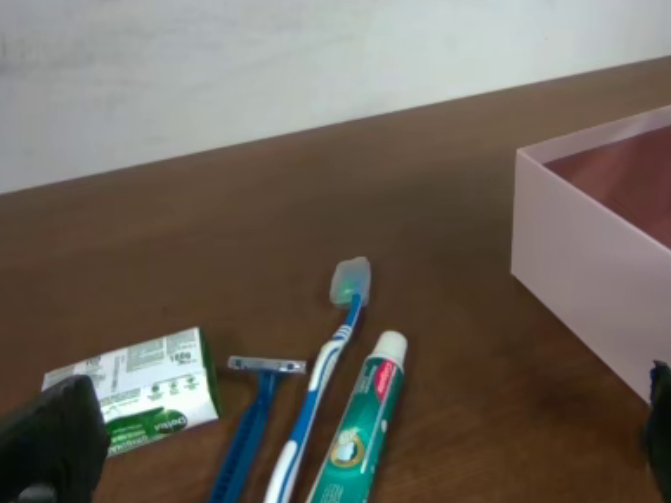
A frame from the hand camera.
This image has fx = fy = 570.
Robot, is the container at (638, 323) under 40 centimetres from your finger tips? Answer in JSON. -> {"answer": true}
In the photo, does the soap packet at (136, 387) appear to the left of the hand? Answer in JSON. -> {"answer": true}
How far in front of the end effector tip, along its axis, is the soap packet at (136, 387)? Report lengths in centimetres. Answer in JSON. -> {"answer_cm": 14.7}
